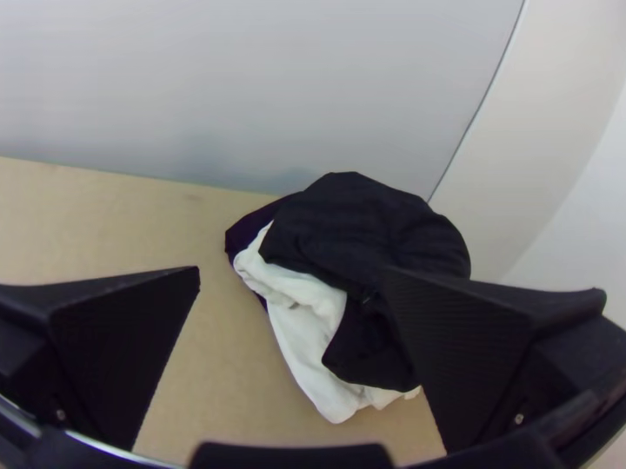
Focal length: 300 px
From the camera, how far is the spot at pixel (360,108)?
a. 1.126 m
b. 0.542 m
b. 0.542 m
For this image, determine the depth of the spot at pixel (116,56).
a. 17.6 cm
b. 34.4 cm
b. 34.4 cm
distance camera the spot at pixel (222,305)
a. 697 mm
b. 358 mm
b. 358 mm
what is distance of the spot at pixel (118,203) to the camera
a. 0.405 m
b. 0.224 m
a. 0.405 m
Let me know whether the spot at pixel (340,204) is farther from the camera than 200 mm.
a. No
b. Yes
b. Yes
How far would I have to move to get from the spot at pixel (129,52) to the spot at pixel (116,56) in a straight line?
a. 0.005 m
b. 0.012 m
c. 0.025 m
c. 0.025 m
